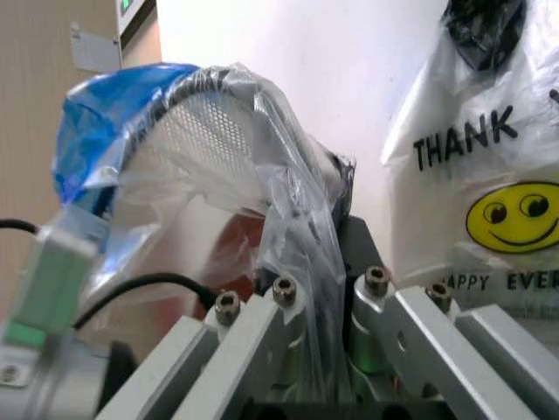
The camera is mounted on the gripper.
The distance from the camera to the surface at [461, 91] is 36 centimetres.
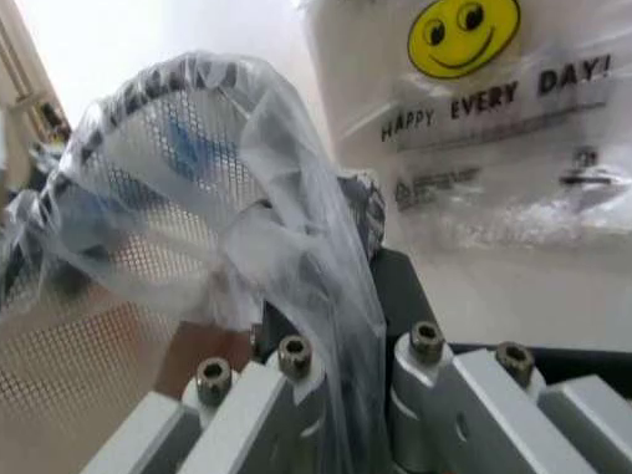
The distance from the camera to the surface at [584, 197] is 39 centimetres.
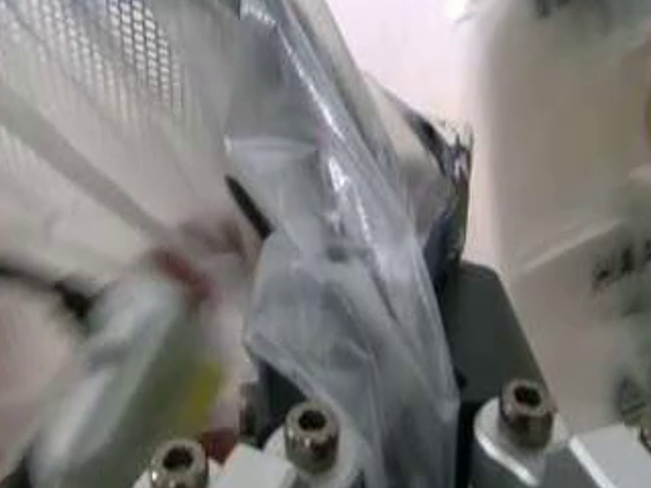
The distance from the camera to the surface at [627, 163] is 40 centimetres.
